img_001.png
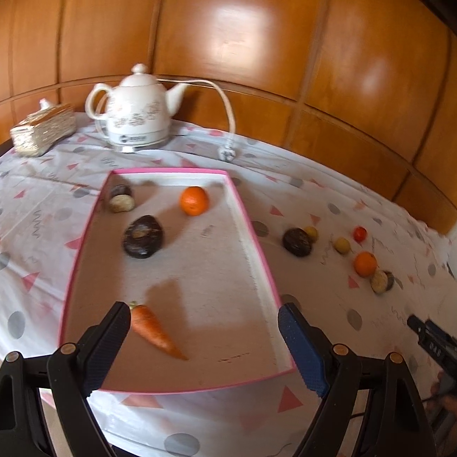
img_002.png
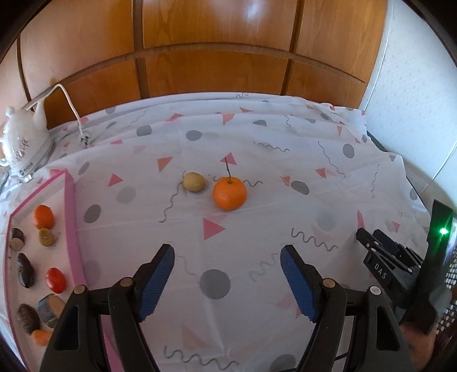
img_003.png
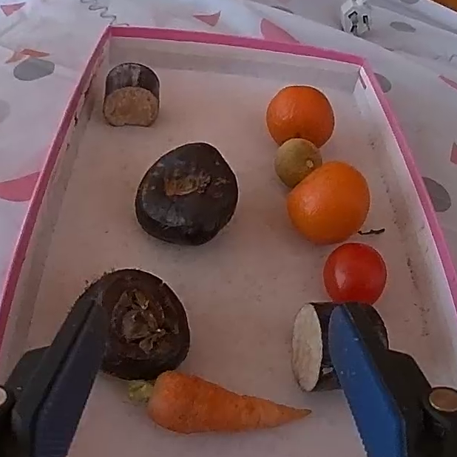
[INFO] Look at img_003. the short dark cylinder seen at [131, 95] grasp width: 3cm.
